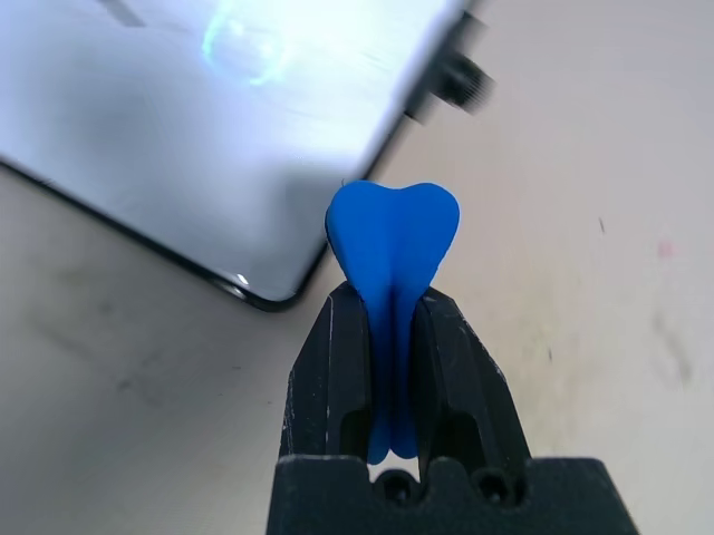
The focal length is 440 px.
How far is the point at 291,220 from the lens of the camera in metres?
0.161

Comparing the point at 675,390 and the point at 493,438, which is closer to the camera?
the point at 493,438

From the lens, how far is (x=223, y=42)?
144 millimetres

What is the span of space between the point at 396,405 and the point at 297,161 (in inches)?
3.54

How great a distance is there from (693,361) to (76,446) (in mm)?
256

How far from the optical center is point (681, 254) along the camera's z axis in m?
0.215

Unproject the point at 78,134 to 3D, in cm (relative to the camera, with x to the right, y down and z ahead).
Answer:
(-10.0, -4.9, 16.0)

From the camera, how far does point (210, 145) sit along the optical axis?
15.6 cm

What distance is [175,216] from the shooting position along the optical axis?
0.166 m

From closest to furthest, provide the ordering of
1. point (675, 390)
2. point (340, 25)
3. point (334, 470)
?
point (334, 470)
point (340, 25)
point (675, 390)

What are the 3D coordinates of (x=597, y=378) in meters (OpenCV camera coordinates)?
(0.107, 0.048, 0.188)

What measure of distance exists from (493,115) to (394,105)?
0.309 ft

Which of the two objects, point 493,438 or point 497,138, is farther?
point 497,138

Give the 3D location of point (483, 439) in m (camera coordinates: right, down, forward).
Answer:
(0.022, 0.029, 0.072)

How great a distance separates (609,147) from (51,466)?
0.276 metres

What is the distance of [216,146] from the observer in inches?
6.12

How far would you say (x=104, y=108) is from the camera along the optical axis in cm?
15.6

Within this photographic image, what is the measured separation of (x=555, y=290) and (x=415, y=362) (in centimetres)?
12.2

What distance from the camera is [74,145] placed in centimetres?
16.2

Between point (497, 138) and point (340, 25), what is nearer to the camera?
point (340, 25)

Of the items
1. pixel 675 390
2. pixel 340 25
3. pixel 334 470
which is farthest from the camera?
pixel 675 390

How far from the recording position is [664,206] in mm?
221

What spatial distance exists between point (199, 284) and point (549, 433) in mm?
152
